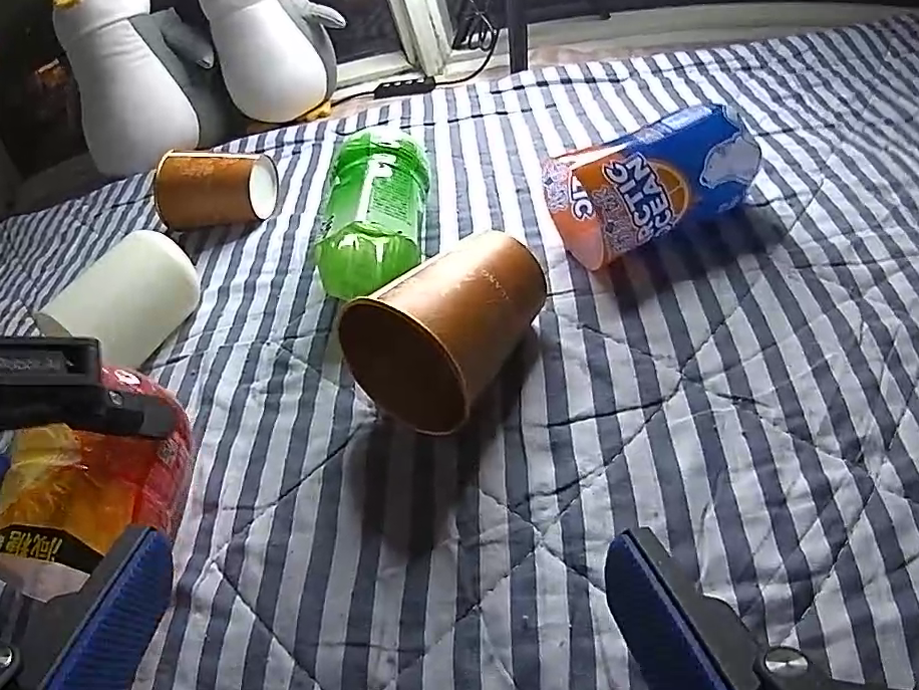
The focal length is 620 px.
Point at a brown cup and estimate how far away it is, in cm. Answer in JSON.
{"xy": [441, 316], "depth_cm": 24.8}
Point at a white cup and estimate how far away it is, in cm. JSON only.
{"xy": [134, 294], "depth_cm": 36.8}
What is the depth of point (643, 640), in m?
0.095
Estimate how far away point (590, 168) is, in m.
0.295
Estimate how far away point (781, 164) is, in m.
0.348
